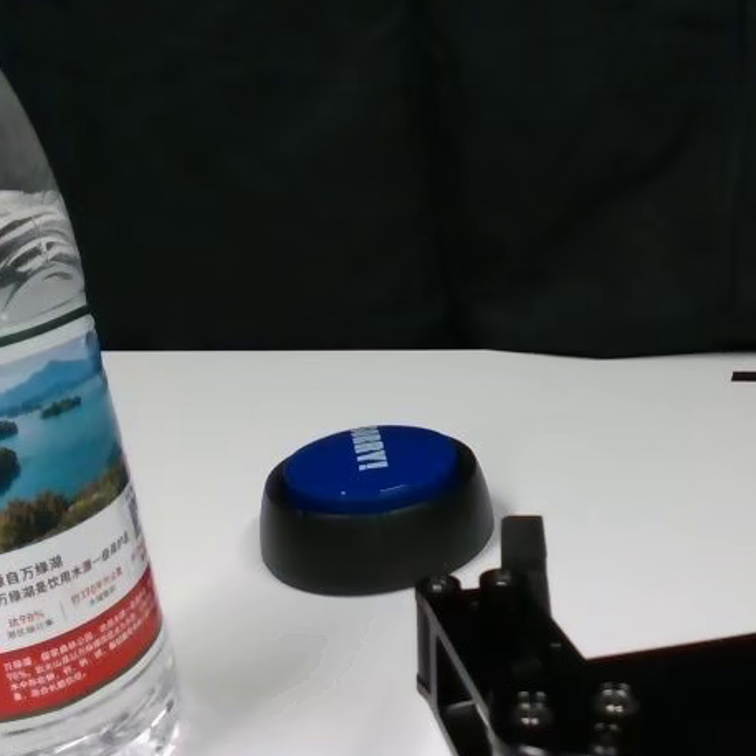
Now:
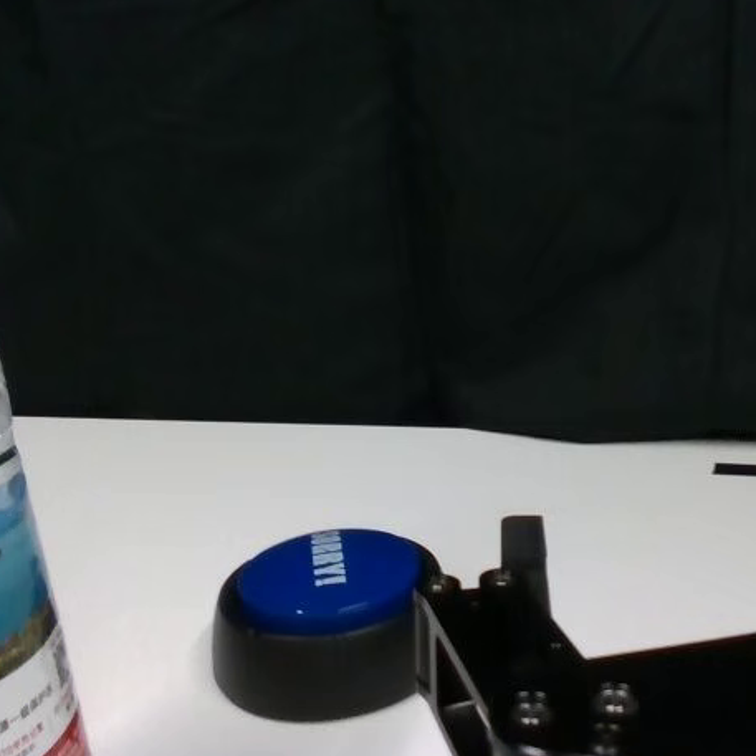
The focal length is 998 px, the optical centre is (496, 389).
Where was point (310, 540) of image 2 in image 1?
[350, 434]
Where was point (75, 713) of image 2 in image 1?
[148, 566]
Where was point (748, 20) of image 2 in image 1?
out of view
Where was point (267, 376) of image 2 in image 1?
[290, 302]
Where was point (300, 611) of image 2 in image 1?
[344, 492]
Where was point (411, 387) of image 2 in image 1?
[431, 311]
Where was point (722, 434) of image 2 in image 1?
[738, 346]
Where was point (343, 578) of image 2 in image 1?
[384, 463]
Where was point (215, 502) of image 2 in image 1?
[248, 417]
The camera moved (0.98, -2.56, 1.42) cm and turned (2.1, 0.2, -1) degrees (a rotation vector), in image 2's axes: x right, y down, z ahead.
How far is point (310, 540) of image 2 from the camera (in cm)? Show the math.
In image 1: (350, 434)
Lens distortion: small
Corrected for the turn = (350, 434) rotated by (-2.1, -0.2, 1) degrees = (345, 468)
Disparity in y = 468 - 540 = -72 px
Pixels from centre = 468 - 389 = 79 px
Depth = (focal length * move down - pixels from centre * move ahead) / disparity = (998 * (-2.56) - 79 * 1.42) / (-72) = (-2554.88 - 112.18) / (-72) = -2667.06 / (-72) = 37.0 cm
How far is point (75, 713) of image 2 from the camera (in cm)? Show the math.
In image 1: (148, 566)
Lens distortion: small
Corrected for the turn = (148, 566) rotated by (-2.1, -0.2, 1) degrees = (138, 598)
Disparity in y = 598 - 713 = -115 px
Pixels from centre = 598 - 389 = 209 px
Depth = (focal length * move down - pixels from centre * move ahead) / disparity = (998 * (-2.56) - 209 * 1.42) / (-115) = (-2554.88 - 296.78) / (-115) = -2851.66 / (-115) = 24.8 cm
